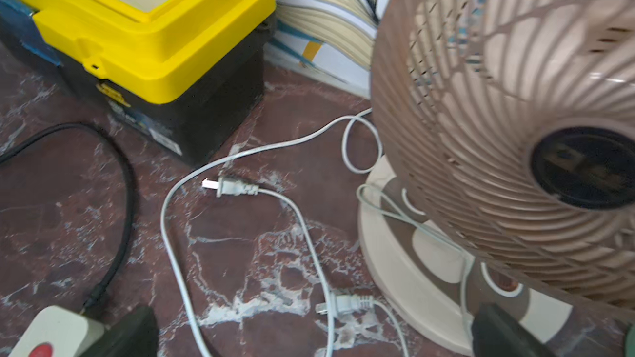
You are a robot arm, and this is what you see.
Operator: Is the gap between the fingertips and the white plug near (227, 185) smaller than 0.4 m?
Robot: yes
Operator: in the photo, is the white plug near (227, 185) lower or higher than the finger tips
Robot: higher
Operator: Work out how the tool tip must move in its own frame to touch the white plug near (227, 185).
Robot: left 0.097 m, down 0.113 m, forward 0.226 m
